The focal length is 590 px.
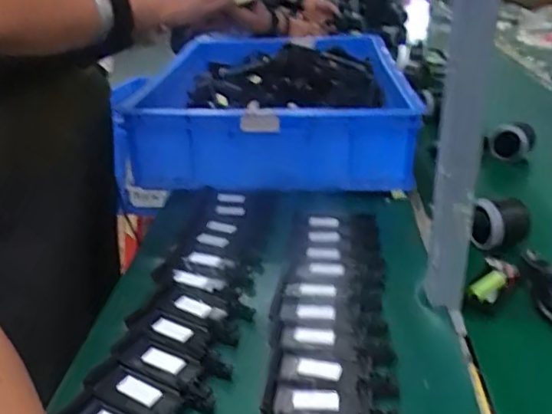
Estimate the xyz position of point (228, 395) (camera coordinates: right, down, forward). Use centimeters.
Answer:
(-3.9, 15.6, 48.6)

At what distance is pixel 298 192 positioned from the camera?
0.845m

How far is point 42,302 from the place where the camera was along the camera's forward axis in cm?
69.2

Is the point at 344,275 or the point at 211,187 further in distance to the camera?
the point at 211,187

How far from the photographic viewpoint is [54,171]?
2.229ft

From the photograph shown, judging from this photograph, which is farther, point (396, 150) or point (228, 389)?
point (396, 150)

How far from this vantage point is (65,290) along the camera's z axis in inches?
27.31

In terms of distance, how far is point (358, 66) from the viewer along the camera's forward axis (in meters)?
1.231

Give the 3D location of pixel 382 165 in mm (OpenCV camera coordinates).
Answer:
(151, -58, 831)

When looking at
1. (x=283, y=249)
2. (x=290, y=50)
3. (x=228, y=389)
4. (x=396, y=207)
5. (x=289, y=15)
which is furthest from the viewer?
(x=289, y=15)

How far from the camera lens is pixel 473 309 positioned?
60.7cm

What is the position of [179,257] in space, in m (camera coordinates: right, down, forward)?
(-0.112, 0.058, 0.682)

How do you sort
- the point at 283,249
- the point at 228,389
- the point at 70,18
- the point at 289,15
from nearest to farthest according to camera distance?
1. the point at 228,389
2. the point at 70,18
3. the point at 283,249
4. the point at 289,15

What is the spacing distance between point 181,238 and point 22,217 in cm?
18.4

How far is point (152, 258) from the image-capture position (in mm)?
681

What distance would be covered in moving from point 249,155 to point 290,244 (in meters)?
0.199

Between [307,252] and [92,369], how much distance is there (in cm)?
28.2

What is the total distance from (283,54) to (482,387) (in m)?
0.985

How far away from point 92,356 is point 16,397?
0.596 feet

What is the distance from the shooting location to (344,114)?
0.798 m

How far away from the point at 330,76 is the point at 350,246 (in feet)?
2.168

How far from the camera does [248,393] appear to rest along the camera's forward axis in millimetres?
483

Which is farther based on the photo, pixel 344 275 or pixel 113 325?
pixel 344 275
